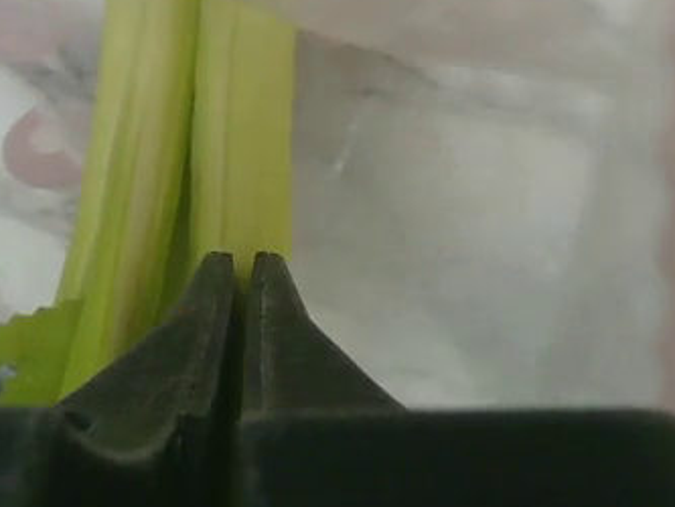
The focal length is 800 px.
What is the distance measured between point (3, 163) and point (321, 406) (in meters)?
0.223

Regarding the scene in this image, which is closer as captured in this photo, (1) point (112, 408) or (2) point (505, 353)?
(1) point (112, 408)

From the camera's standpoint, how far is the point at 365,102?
0.223 m

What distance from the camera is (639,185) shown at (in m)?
0.208

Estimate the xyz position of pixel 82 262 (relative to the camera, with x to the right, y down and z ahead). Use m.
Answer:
(-0.051, 0.002, 0.157)

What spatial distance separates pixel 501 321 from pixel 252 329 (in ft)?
0.439

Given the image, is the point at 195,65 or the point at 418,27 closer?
the point at 195,65

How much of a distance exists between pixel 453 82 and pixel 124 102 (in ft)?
0.305

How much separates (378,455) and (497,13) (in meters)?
0.190

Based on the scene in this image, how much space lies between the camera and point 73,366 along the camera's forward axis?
0.150 m

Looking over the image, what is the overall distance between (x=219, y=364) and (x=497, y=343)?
0.481ft

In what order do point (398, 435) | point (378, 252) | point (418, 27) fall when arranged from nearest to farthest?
point (398, 435)
point (418, 27)
point (378, 252)

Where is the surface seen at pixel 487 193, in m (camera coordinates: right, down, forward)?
(0.041, -0.017, 0.220)

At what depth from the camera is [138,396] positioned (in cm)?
8.4

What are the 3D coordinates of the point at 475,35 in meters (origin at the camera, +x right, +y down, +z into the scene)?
(0.036, -0.058, 0.208)

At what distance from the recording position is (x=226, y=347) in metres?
0.103

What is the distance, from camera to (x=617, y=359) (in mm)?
222

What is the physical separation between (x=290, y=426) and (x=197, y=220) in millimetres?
126

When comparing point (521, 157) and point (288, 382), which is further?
point (521, 157)

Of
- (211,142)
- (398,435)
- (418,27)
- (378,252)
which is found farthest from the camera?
(378,252)

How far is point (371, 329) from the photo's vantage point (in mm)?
241

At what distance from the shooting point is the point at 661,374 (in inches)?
8.58

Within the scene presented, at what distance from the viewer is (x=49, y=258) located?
0.891ft
